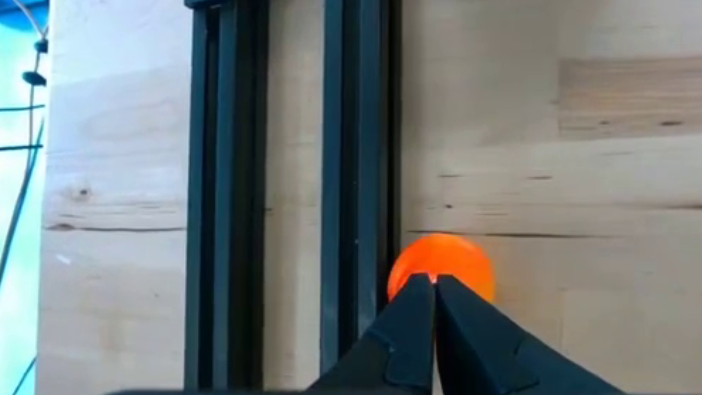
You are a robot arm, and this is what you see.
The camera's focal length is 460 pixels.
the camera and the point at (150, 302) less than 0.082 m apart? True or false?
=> false
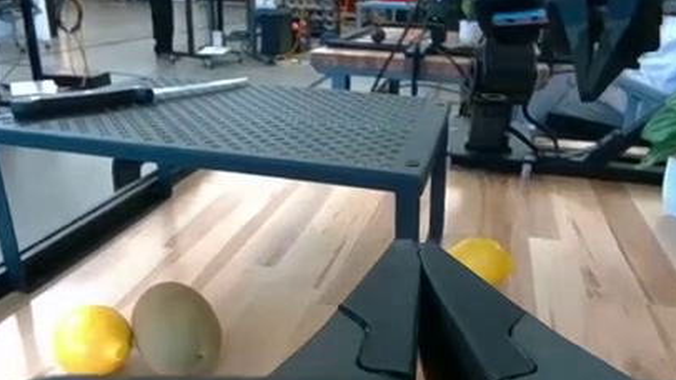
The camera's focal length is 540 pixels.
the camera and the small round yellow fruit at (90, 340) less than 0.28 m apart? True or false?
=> false
